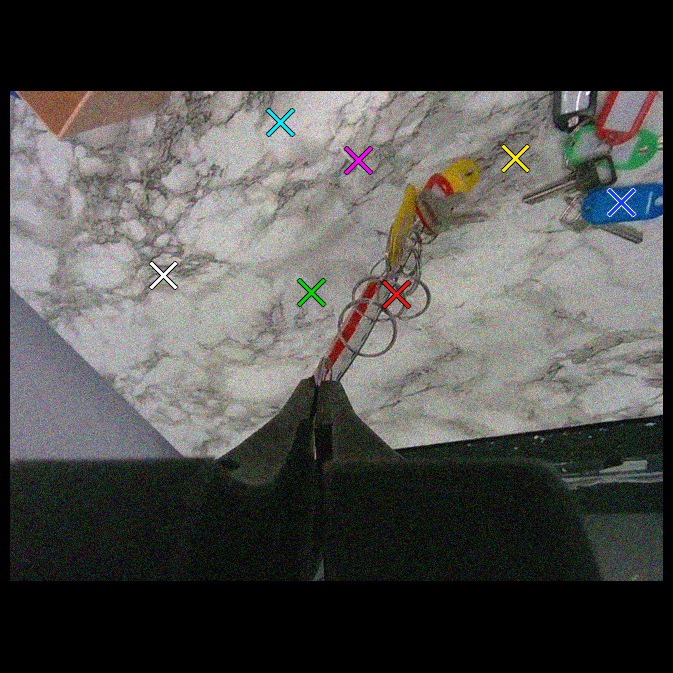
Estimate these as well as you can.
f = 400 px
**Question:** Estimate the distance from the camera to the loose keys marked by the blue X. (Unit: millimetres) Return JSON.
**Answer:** {"result_mm": 248}

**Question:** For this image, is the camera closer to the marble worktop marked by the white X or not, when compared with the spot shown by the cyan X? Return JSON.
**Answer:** {"result": false}

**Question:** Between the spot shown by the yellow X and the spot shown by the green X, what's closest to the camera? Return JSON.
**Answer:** {"result": "spot shown by the yellow X"}

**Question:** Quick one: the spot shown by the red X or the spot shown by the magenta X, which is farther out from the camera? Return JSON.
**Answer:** {"result": "spot shown by the red X"}

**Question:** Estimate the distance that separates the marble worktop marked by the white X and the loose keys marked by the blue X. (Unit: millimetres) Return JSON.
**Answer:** {"result_mm": 413}

